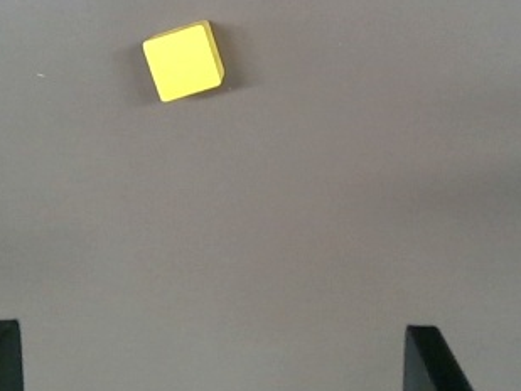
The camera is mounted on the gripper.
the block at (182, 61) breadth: 0.06 m
